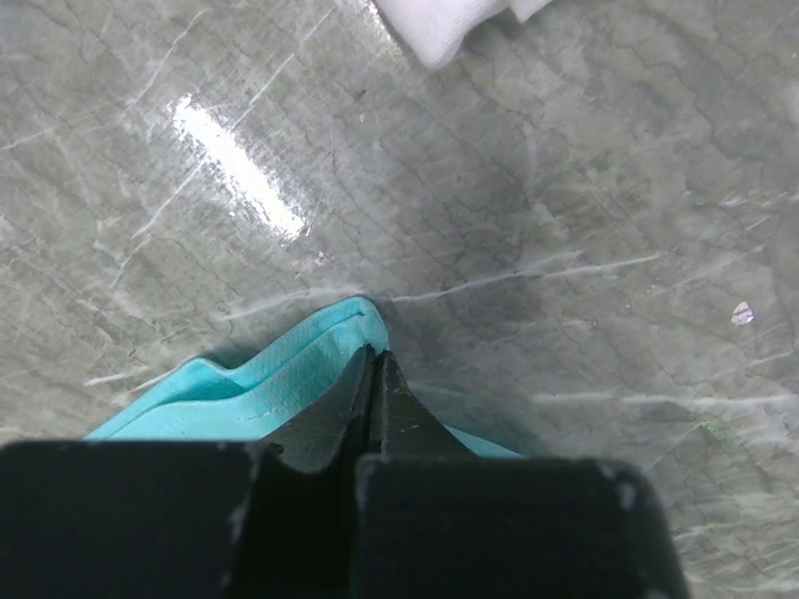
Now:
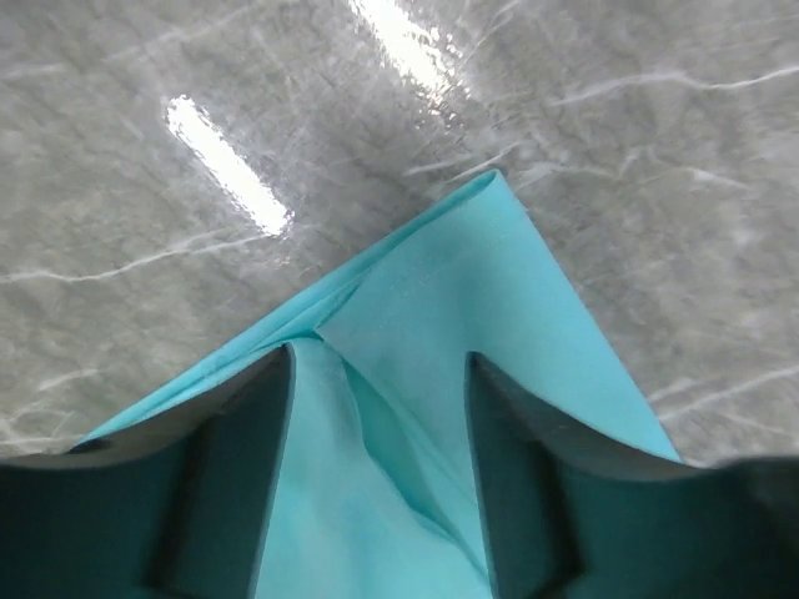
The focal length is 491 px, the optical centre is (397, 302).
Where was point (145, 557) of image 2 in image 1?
on the gripper
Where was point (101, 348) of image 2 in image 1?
out of view
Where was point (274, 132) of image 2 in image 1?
out of view
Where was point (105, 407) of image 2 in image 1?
out of view
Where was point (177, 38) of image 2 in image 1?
out of view
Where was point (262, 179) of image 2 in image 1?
out of view
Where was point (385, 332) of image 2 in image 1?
hidden
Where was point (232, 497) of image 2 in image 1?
on the gripper
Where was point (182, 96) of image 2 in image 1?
out of view
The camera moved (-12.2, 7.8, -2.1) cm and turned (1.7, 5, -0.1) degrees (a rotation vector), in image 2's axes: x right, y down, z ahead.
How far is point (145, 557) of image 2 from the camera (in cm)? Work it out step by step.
Same point in image 1: it moves with the camera, so can't triangulate
Depth ≈ 6.6 cm
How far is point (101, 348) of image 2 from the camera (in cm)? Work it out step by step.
Same point in image 1: out of view, so can't triangulate
Depth ≈ 19.4 cm
